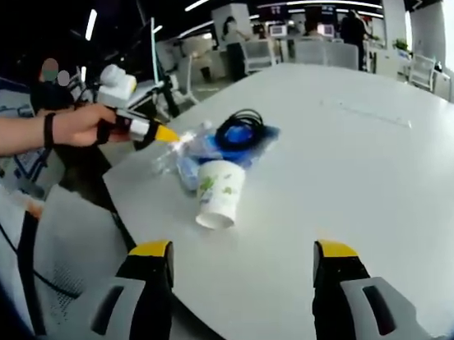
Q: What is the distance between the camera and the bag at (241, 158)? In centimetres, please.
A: approx. 32.0 cm
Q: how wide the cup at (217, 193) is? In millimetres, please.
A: approx. 61 mm
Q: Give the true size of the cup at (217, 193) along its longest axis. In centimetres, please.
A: approx. 9.8 cm
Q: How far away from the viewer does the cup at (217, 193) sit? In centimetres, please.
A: approx. 21.9 cm
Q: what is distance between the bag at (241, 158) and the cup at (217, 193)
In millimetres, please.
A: approx. 116 mm
